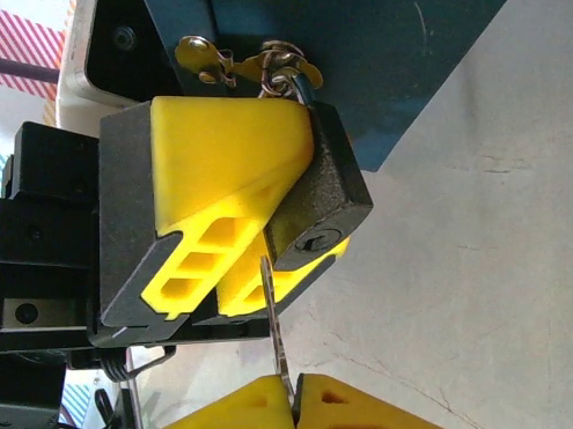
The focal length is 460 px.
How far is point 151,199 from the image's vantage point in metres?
0.101

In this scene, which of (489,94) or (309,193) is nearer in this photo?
(309,193)

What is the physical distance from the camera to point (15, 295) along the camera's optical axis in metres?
0.128

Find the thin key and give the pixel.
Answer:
(276, 328)

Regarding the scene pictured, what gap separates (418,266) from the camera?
0.568 ft

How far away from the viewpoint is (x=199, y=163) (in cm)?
9.9

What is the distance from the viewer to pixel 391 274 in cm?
18.5

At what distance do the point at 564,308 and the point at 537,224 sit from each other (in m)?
0.026

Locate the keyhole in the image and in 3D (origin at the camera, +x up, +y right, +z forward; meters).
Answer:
[309,244], at (-0.007, 0.005, 0.105)

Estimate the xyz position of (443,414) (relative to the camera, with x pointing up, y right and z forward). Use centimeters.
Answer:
(-6.6, 5.2, 14.7)

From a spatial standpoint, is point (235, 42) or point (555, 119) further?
point (555, 119)

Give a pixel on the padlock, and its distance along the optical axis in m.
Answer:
(329, 184), 0.095 m

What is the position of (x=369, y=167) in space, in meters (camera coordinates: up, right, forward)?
(0.019, 0.033, 0.180)

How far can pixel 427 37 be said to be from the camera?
0.101 m

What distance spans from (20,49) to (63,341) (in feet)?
1.888

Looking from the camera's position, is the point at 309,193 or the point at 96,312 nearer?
the point at 309,193

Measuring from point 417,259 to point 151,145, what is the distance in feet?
0.368

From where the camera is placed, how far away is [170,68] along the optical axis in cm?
17.2

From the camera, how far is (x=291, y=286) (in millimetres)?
139

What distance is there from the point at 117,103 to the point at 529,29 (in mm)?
144
